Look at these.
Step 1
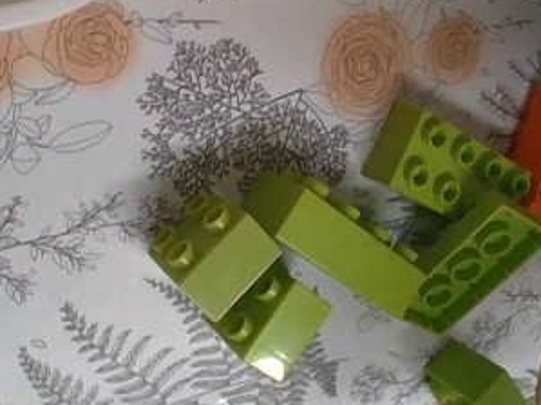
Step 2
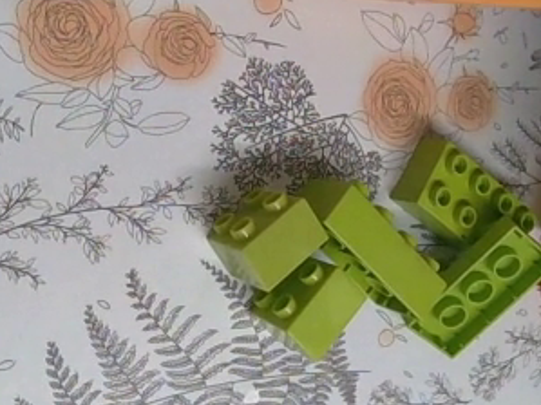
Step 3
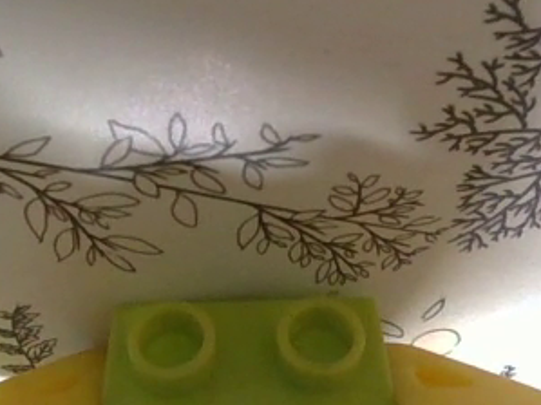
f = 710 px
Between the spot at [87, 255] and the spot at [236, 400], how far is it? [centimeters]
roughly 2.2cm
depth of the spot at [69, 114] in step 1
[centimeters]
Its depth is about 22.2cm.
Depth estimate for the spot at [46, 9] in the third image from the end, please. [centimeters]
It's about 15.0cm away.
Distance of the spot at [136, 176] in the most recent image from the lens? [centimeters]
I'd say 7.1cm.
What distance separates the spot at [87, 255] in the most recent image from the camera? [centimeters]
7.9cm from the camera.
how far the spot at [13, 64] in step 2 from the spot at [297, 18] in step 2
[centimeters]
Approximately 11.6cm.
